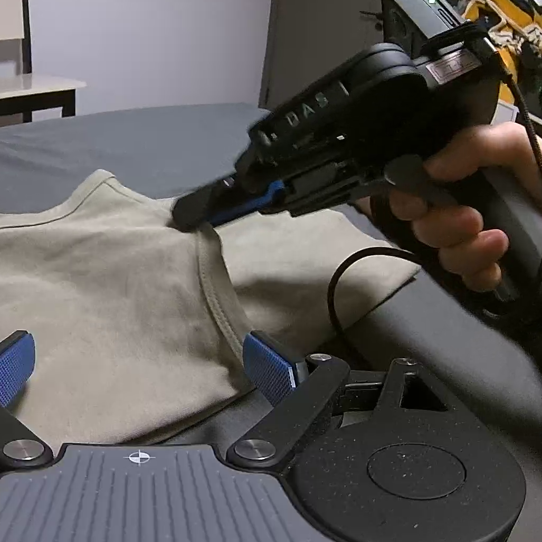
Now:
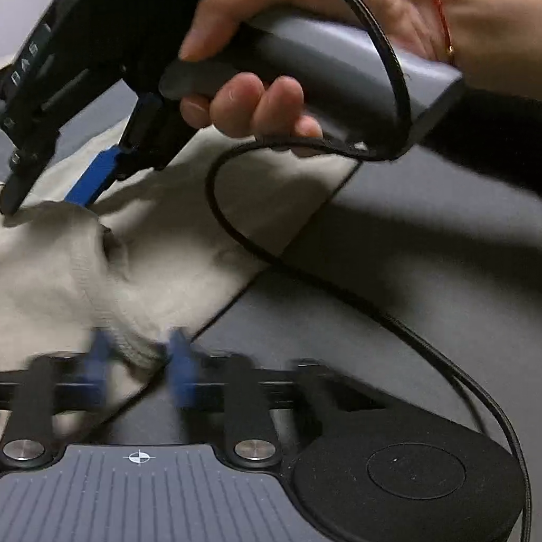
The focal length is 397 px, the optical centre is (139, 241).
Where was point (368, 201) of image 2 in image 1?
[407, 316]
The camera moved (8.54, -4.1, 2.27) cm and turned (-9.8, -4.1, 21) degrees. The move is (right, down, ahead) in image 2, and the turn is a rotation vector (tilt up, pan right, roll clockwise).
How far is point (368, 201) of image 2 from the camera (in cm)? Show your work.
Same point in image 1: (407, 316)
Lens distortion: too large to triangulate
Estimated depth: about 21.8 cm
